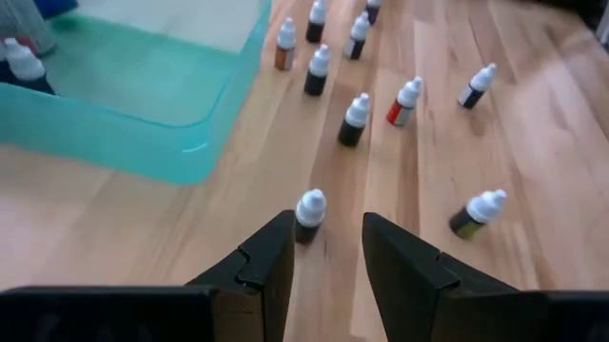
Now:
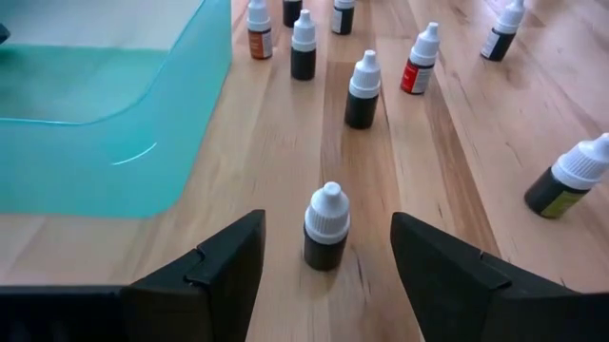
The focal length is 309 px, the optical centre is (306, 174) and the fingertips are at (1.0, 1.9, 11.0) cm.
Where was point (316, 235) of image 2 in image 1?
[301, 220]
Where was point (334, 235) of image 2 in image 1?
[313, 222]
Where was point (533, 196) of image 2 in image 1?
[454, 220]
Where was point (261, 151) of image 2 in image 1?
[271, 149]
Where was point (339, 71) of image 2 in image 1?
[342, 92]
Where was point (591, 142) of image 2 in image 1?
[490, 194]
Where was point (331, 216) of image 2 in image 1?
[314, 210]
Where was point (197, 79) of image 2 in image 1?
[237, 90]
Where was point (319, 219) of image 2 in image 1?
[305, 211]
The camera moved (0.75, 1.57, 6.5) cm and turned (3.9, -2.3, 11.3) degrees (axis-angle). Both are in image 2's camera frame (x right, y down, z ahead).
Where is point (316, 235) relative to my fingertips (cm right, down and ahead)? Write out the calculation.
In image 1: (301, 220)
Lens distortion: small
Without the rotation = (301, 220) rotated by (-3.9, 2.3, -11.3) degrees = (325, 241)
Disparity in x = 325 − 316 = 9 px, too small to triangulate
Depth ≈ 12.0 cm
Right of the camera = (x − centre x) × depth / focal length = (316 − 306) × 12.0 / 309 = 0.4 cm
Down from the camera = (y − centre y) × depth / focal length = (235 − 174) × 12.0 / 309 = 2.4 cm
Offset = (right, down, depth) − fingertips = (0.4, 2.4, 12.0) − (1.0, 1.9, 11.0) = (-0.6, 0.5, 1.0) cm
If I closed now, would that point be between the fingertips? maybe
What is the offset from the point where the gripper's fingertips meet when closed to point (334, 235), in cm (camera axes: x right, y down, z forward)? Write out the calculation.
In image 1: (313, 222)
Lens distortion: small
Without the rotation = (313, 222) rotated by (-3.9, 2.3, -11.3) degrees = (337, 240)
Disparity in y = 240 − 235 = 5 px, too small to triangulate
Depth ≈ 11.9 cm
Right of the camera = (x − centre x) × depth / focal length = (334 − 306) × 11.9 / 309 = 1.1 cm
Down from the camera = (y − centre y) × depth / focal length = (235 − 174) × 11.9 / 309 = 2.3 cm
Offset = (right, down, depth) − fingertips = (1.1, 2.3, 11.9) − (1.0, 1.9, 11.0) = (0.1, 0.4, 0.9) cm
If I closed now, would that point be between the fingertips? maybe
